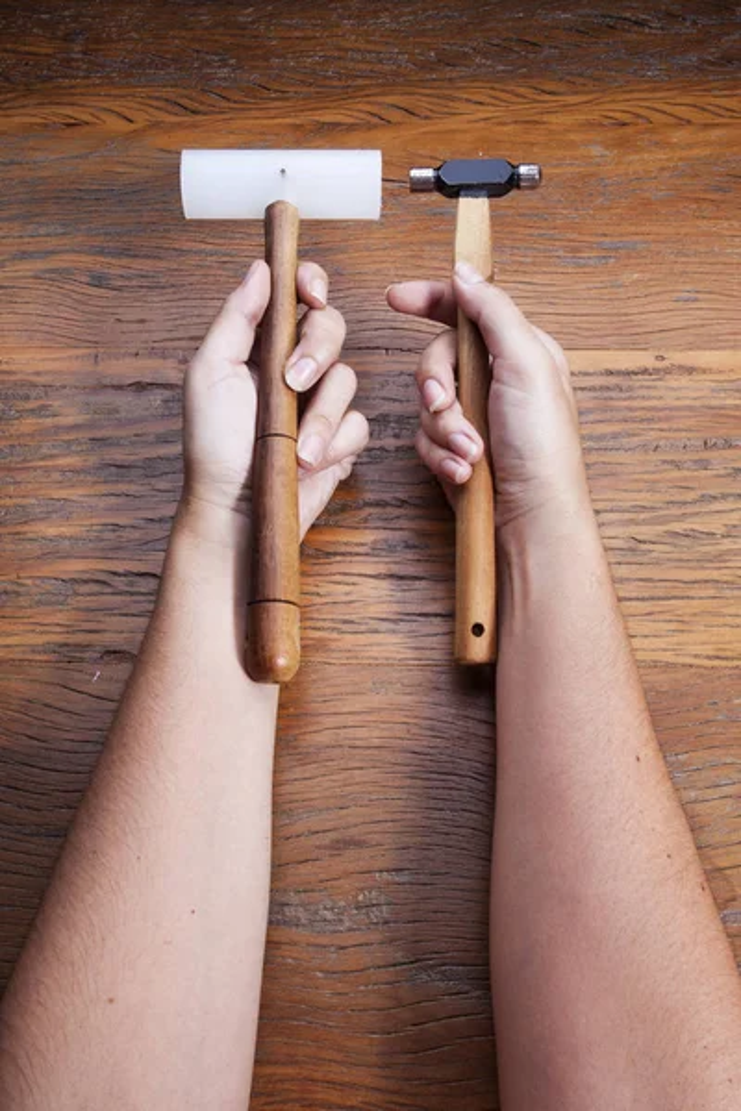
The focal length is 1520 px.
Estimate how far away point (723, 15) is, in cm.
84.0
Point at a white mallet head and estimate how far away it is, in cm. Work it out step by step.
Location: (280, 182)
Endpoints: (180, 182), (380, 184)
Apparent size = sqrt((380 - 180)^2 + (184 - 182)^2) = 200 px
True size ≈ 9.8 cm
Depth = focal length * true size / apparent size = 1520 * 9.8 / 200 = 74.5 cm
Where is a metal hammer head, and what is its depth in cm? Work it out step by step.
Location: (475, 176)
Endpoints: (410, 180), (540, 174)
Apparent size = sqrt((540 - 410)^2 + (180 - 174)^2) = 130 px
True size ≈ 6.3 cm
Depth = focal length * true size / apparent size = 1520 * 6.3 / 130 = 73.7 cm
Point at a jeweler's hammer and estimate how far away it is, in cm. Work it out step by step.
Location: (477, 391)
Endpoints: (473, 158), (477, 661)
Apparent size = sqrt((477 - 473)^2 + (661 - 158)^2) = 503 px
True size ≈ 23.9 cm
Depth = focal length * true size / apparent size = 1520 * 23.9 / 503 = 72.2 cm
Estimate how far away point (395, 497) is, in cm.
75.7
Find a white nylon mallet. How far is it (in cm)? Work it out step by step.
Location: (276, 402)
Endpoints: (273, 680), (280, 150)
Apparent size = sqrt((280 - 273)^2 + (680 - 150)^2) = 530 px
True size ≈ 25.1 cm
Depth = focal length * true size / apparent size = 1520 * 25.1 / 530 = 72.0 cm
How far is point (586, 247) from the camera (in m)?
0.798
